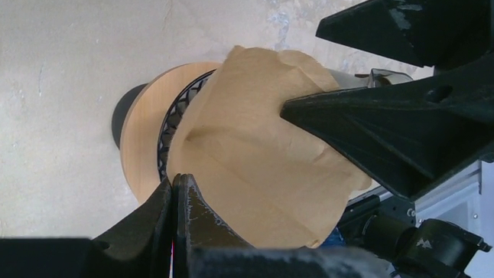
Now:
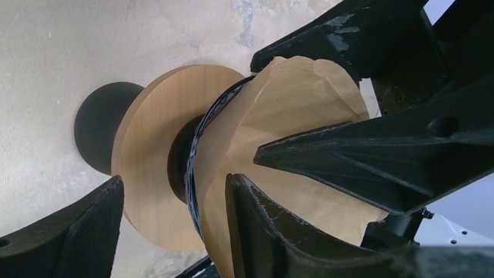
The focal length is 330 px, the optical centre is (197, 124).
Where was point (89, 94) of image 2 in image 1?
[126, 92]
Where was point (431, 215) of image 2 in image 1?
[488, 248]
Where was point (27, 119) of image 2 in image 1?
[74, 110]
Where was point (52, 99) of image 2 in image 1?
[95, 95]
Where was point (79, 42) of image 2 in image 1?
[122, 47]
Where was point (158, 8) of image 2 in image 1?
[193, 20]
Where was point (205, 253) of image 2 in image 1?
hidden
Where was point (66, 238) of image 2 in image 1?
on the gripper
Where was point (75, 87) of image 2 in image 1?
[115, 86]
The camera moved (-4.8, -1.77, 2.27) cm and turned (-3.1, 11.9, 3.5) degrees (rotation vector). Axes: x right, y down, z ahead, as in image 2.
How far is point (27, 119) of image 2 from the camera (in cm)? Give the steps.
Same point in image 1: (74, 110)
Lens distortion: small
Without the rotation = (74, 110) rotated by (3.1, -11.9, -3.5) degrees = (-14, 100)
Shift in x = -14 - 27 = -41 px
Pixels from centre = -14 - 197 = -211 px
Depth = (focal length * move right - pixels from centre * move ahead) / shift = (330 * (-4.8) - (-211) * 2.27) / (-41) = (-1584 - (-478.97)) / (-41) = -1105.03 / (-41) = 27.0 cm
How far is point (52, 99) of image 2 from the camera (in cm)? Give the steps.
Same point in image 1: (95, 95)
Lens distortion: small
Without the rotation = (95, 95) rotated by (3.1, -11.9, -3.5) degrees = (10, 82)
Shift in x = 10 - 52 = -42 px
Pixels from centre = 10 - 197 = -187 px
Depth = (focal length * move right - pixels from centre * move ahead) / shift = (330 * (-4.8) - (-187) * 2.27) / (-42) = (-1584 - (-424.49)) / (-42) = -1159.51 / (-42) = 27.6 cm
